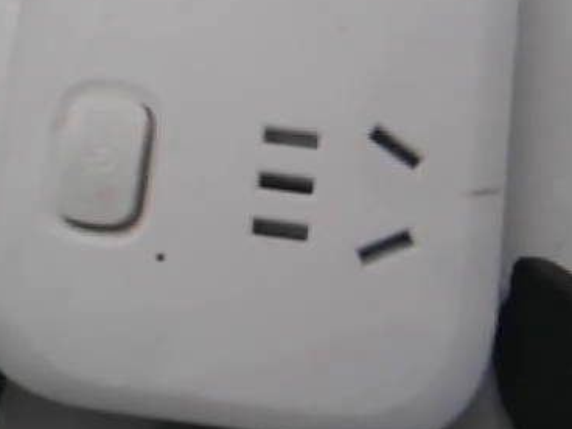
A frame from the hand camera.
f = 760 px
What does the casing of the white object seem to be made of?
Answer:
plastic
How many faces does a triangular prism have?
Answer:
five
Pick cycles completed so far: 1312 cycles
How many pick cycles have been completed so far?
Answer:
1312 cycles
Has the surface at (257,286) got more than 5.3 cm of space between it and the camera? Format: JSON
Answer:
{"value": true}
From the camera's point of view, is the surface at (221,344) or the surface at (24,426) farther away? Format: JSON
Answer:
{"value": "surface at (24,426)"}
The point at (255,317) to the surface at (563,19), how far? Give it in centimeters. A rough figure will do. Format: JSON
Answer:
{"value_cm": 8}
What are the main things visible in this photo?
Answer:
white socket panel with a button, dark rounded object
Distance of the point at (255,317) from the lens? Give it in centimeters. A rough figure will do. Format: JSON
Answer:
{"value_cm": 9}
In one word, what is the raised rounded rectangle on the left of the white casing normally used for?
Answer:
switching
